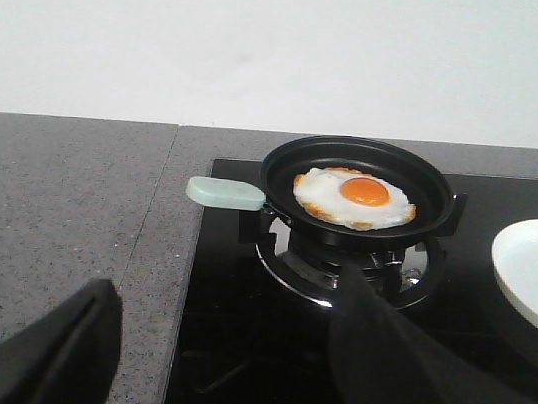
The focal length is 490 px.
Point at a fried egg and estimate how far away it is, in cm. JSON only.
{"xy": [353, 199], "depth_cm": 42.5}
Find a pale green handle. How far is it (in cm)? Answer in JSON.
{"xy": [209, 191], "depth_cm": 34.9}
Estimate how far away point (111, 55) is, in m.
0.665
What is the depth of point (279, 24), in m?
0.629
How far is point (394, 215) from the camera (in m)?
0.413
